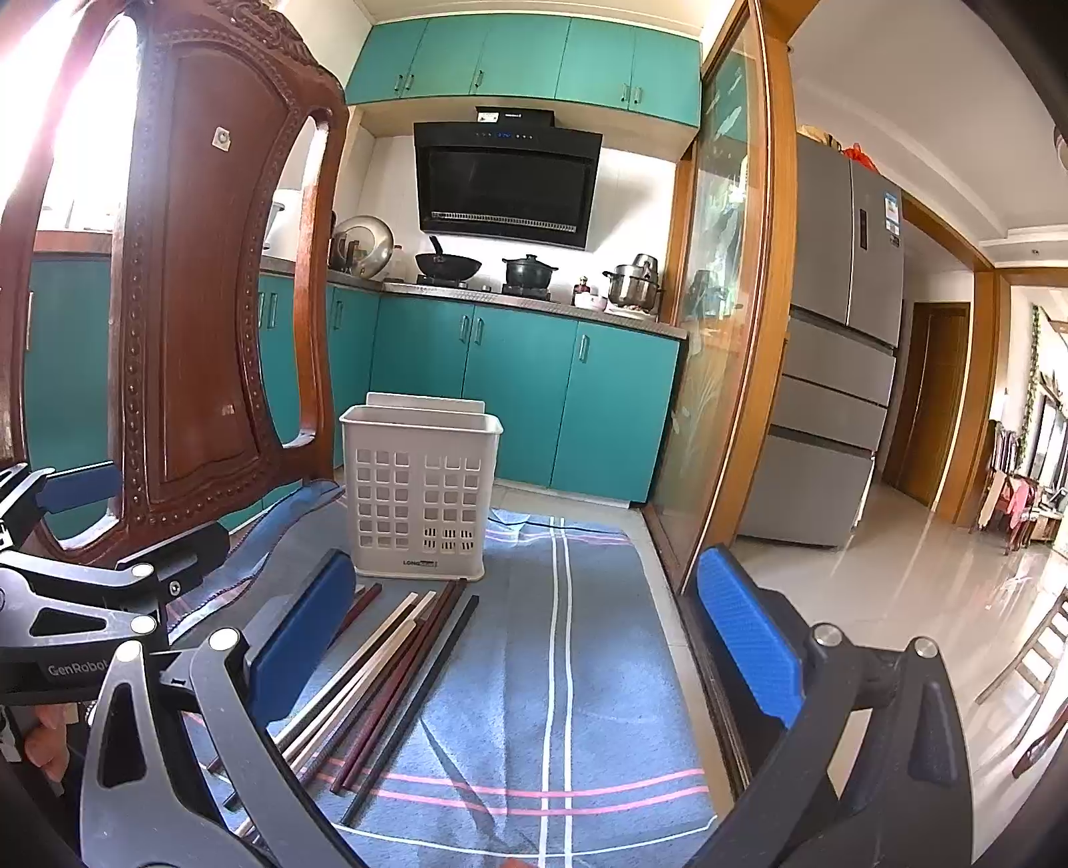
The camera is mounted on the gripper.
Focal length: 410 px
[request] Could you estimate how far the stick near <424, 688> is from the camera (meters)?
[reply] 0.243 meters.
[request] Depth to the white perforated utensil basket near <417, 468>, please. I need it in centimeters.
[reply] 35.0 centimeters.
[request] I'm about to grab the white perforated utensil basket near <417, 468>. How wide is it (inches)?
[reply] 5.3 inches.
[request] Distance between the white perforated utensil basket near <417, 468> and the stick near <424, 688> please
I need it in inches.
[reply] 7.3 inches.
